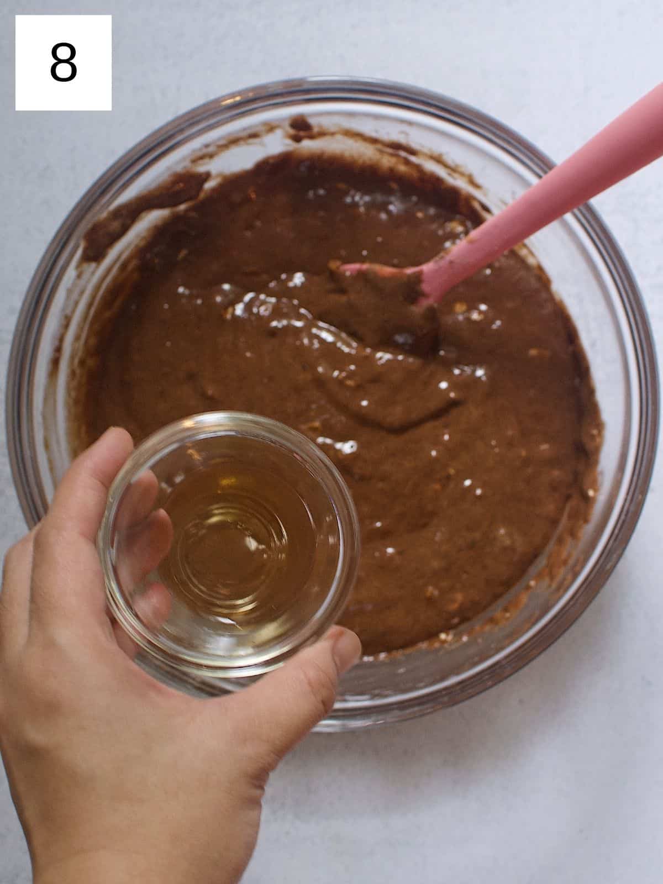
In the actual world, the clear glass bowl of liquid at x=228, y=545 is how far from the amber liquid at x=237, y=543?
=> approx 0.3 cm
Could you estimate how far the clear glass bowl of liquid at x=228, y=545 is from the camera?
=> About 41.6 cm.
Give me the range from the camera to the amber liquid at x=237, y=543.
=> Looks like 41.7 cm.
